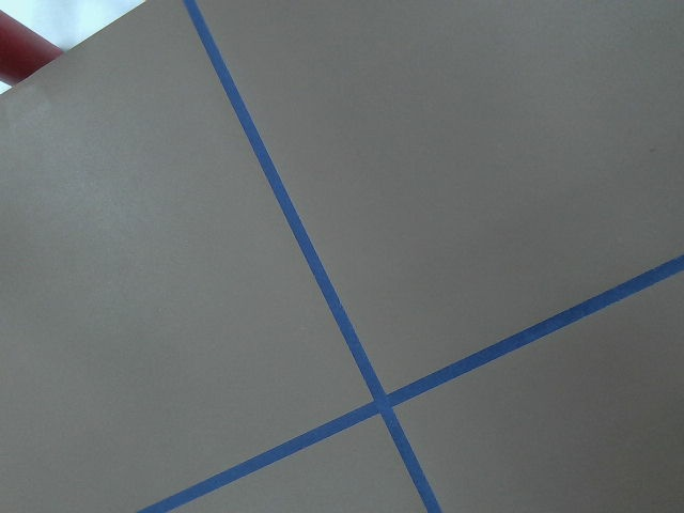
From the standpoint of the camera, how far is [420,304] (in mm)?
381

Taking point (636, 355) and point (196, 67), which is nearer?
point (636, 355)

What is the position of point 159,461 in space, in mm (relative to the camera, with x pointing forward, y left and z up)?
(413, 152, -168)

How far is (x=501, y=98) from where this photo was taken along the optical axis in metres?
0.379

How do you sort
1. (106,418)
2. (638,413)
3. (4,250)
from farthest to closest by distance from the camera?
(4,250) → (106,418) → (638,413)

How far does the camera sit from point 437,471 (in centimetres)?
37.2

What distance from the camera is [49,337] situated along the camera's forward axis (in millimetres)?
439

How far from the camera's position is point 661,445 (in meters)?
0.345

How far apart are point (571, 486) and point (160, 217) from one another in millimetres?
382

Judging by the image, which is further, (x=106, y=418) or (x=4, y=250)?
(x=4, y=250)

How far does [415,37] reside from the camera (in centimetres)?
39.4

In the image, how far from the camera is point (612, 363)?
354mm

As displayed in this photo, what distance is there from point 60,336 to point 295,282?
21.9 centimetres

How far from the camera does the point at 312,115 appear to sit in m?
0.406

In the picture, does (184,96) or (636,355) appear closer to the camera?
(636,355)

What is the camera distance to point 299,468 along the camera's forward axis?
39.1cm

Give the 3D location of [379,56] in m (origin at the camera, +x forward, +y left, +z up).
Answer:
(0.398, -0.030, 0.163)

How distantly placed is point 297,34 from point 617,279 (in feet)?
1.029

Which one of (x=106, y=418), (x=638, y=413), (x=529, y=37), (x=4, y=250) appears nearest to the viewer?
(x=638, y=413)

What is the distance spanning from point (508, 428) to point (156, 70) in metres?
0.412

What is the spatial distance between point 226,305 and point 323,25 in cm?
24.4

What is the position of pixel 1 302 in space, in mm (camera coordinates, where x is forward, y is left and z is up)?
(450, 310, -40)

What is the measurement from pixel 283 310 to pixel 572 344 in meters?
0.218
